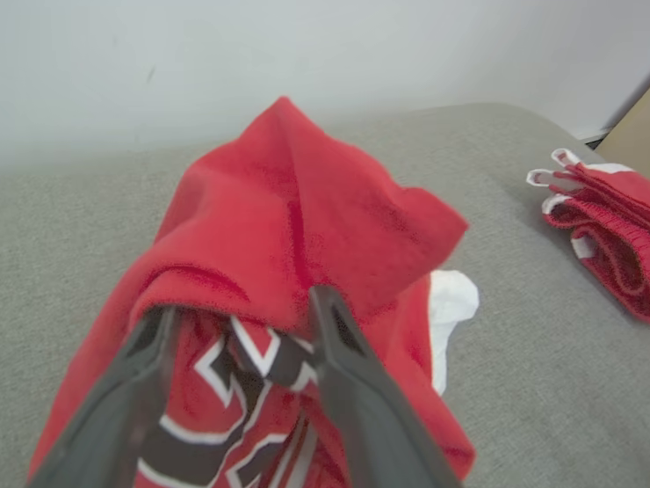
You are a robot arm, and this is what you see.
**What's the distance to point (574, 419) from the camera position (m)? Format: JSON**
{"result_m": 0.257}

**Could you estimate how far point (21, 318) is from the camera (m)? Format: JSON**
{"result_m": 0.185}

**Estimate the distance between the camera and point (628, 245). In m, please. Format: JSON**
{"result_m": 0.327}

**nearer the camera? point (200, 25) or point (523, 141)
Format: JSON**
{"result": "point (200, 25)"}

**From this vantage point, how far off is point (207, 134) (m)? Format: JSON**
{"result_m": 0.465}

